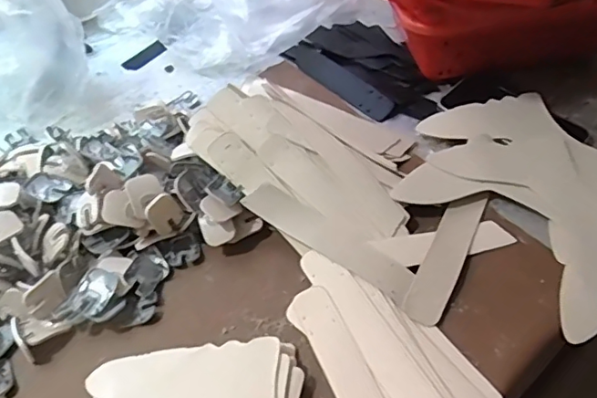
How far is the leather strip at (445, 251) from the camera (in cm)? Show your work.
Endpoints: (478, 194), (420, 323)
Real size ≈ 13.0 cm
Size in pixels = √((478 − 420)² + (323 − 194)²) = 141 px
Focal length ≈ 530 px
Depth = focal length × real size / size in pixels = 530 × 13.0 / 141 = 48.9 cm
